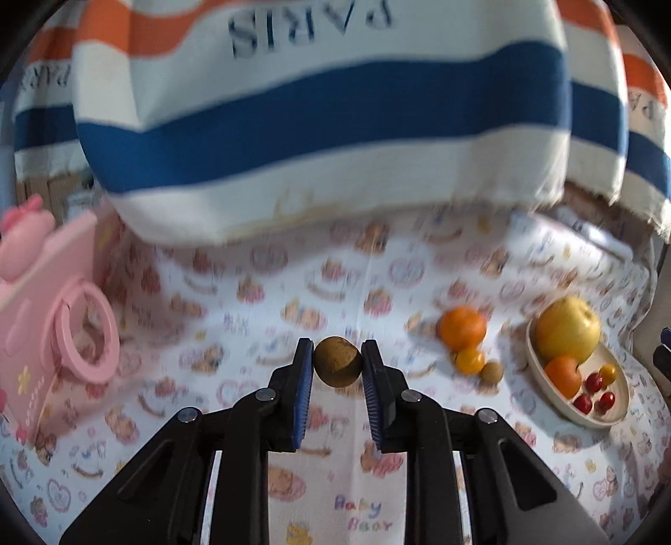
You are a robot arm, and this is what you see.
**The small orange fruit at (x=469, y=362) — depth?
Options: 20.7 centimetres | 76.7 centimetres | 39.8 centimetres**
20.7 centimetres

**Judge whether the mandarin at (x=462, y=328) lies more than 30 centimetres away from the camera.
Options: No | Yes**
No

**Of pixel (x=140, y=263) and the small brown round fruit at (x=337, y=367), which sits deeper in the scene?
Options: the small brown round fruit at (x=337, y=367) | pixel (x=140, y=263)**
pixel (x=140, y=263)

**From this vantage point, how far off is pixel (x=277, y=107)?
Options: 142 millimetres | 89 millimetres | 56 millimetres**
142 millimetres

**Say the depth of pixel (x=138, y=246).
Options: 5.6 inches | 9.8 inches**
9.8 inches

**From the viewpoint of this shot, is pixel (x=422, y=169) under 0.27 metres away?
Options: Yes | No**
Yes

